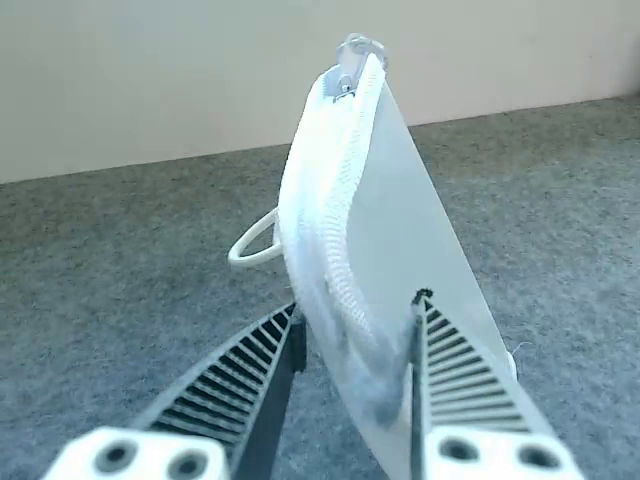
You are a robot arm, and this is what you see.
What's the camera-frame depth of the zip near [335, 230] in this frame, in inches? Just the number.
4.2

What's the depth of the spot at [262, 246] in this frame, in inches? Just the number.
15.4

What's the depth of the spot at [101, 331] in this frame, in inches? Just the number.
13.1

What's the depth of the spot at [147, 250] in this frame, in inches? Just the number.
15.6

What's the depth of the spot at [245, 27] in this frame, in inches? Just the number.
17.3

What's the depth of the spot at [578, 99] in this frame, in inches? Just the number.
22.9

